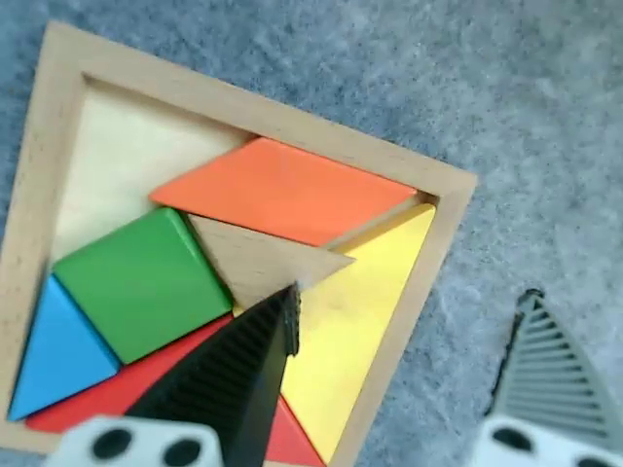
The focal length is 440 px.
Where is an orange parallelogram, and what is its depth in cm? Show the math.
Position in the image: (283, 190)
Opposite edges: (272, 234), (295, 148)
Span in the image = √((295 − 272)² + (234 − 148)²) = 89 px
True span ≈ 2.5 cm
Depth = focal length × true span / span in the image = 440 × 2.5 / 89 = 12.4 cm
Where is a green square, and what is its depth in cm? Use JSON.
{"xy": [141, 282], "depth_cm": 12.2}
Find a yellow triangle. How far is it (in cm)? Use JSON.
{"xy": [355, 322], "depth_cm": 13.7}
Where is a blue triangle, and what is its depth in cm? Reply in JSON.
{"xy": [58, 344], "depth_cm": 12.2}
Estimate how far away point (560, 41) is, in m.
0.134
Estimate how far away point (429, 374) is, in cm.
16.1
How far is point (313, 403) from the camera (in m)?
0.143
